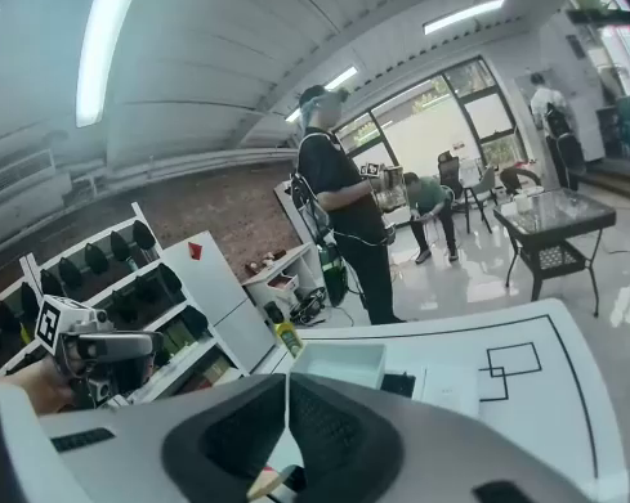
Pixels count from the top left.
### From the camera's viewpoint, is the point at 437,201 closer in than the point at 298,229? (Y/N)
Y

### From the camera's viewpoint, is the point at 276,233 closer in than the point at 242,113? (Y/N)
N

### From the camera's viewpoint, is the point at 446,137 closer in than the point at 223,342? (Y/N)
N

### Tell me the distance between the camera and the point at 231,202. Report lengths in metres.
2.88 m

### I'd like to know the distance between the point at 276,233 and the point at 223,342. Report lengths in metres.
2.25 m

### What is the distance between the point at 231,202 and the point at 242,113, measured point to point in metres?
1.33 m

